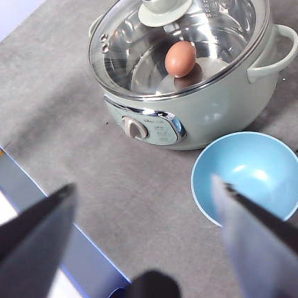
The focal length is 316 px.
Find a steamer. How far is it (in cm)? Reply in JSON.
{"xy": [212, 112], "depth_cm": 37.2}
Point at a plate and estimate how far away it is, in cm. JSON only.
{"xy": [248, 174], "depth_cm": 39.9}
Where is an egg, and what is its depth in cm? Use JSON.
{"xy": [180, 58], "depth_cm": 44.9}
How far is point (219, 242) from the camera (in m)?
0.378
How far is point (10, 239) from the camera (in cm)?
8.3
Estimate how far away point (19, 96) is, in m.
0.679
